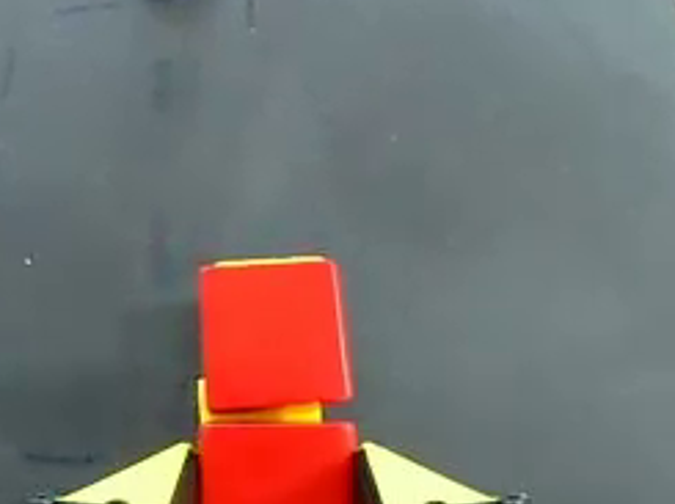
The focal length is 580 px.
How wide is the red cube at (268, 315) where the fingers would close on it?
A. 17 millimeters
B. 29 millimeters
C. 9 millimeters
B
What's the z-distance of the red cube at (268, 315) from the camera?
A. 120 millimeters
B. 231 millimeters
A
